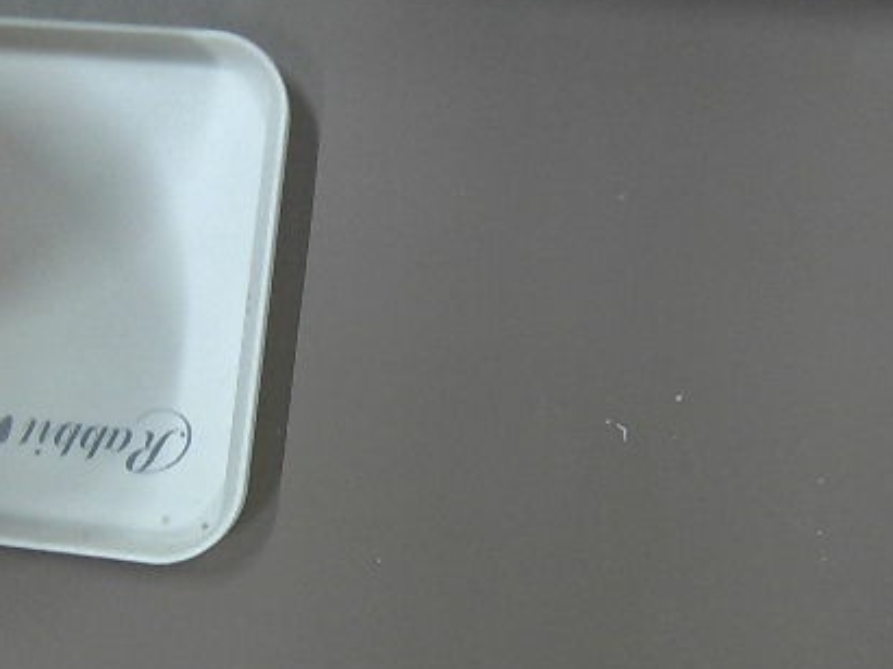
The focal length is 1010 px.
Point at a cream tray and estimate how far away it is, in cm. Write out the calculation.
Location: (64, 370)
Edge pixels: (22, 549), (86, 25)
Size in the image = sqrt((86 - 22)^2 + (549 - 25)^2) = 528 px
Actual size: about 22.0 cm
Depth = focal length * actual size / size in the image = 1010 * 22.0 / 528 = 42.1 cm
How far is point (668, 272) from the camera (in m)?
0.404
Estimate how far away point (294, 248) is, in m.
0.418
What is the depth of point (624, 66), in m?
0.409
